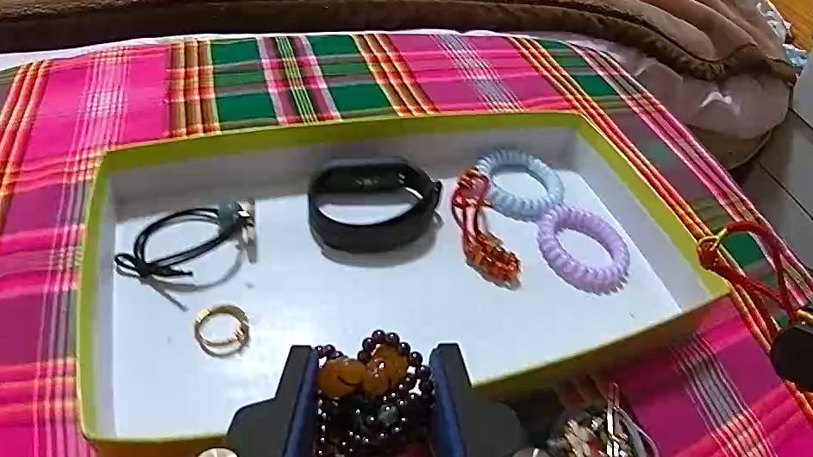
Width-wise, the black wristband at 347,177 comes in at 64 mm.
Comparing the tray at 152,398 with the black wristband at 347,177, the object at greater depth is the black wristband.
